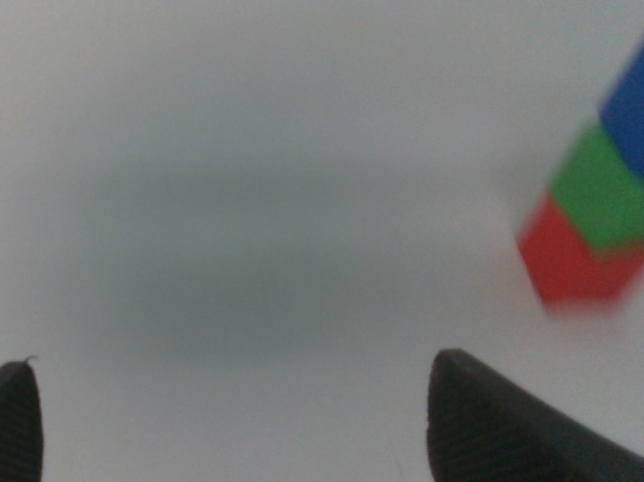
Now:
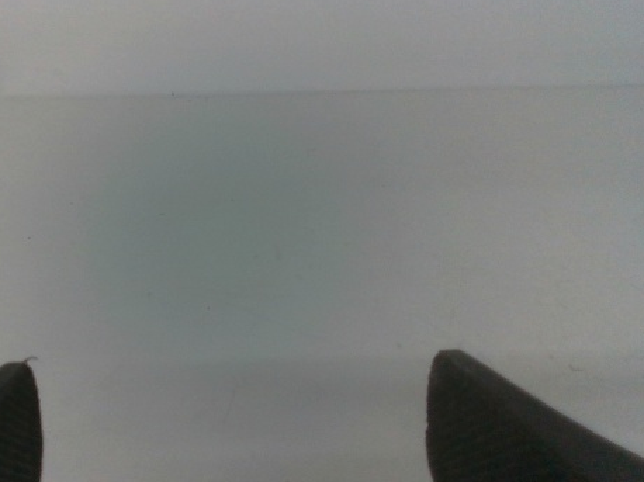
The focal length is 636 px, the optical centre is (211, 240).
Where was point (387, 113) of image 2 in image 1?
[283, 24]
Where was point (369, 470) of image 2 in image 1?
[226, 387]
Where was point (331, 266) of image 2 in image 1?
[214, 200]
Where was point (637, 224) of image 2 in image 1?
[478, 158]
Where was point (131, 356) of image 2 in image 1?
[35, 291]
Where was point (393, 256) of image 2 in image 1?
[268, 190]
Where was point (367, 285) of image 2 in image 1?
[243, 220]
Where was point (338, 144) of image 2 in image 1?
[233, 61]
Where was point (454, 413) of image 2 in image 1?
on the gripper
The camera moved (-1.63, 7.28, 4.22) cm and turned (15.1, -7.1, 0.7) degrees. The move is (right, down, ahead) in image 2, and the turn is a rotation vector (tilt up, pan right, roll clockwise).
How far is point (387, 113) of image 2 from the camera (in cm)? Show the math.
Same point in image 1: (283, 24)
Lens distortion: small
With the camera's turn undone = (283, 24) rotated by (-15.1, 7.1, -0.7) degrees = (357, 196)
Shift in y = 196 - 113 = 83 px
Pixels from centre = 196 - 240 = -44 px
Depth = (focal length * move down - pixels from centre * move ahead) / shift = (636 * 7.28 - (-44) * 4.22) / 83 = (4630.08 - (-185.68)) / 83 = 4815.76 / 83 = 58.0 cm
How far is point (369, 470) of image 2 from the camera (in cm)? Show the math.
Same point in image 1: (226, 387)
Lens distortion: small
With the camera's turn undone = (226, 387) rotated by (-15.1, 7.1, -0.7) degrees = (315, 582)
Shift in y = 582 - 470 = 112 px
Pixels from centre = 582 - 240 = 342 px
Depth = (focal length * move down - pixels from centre * move ahead) / shift = (636 * 7.28 - 342 * 4.22) / 112 = (4630.08 - 1443.24) / 112 = 3186.84 / 112 = 28.5 cm
